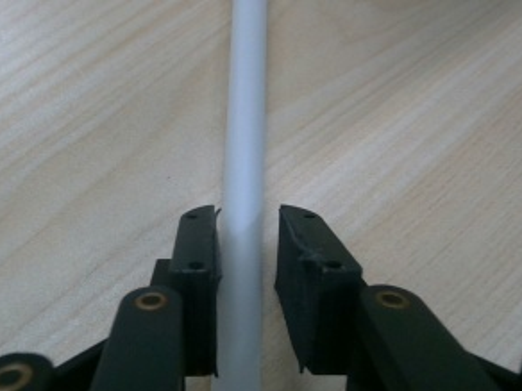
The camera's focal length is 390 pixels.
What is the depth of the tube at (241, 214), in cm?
10.5
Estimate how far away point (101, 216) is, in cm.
11.9
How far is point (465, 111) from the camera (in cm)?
13.3
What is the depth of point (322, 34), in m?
0.144
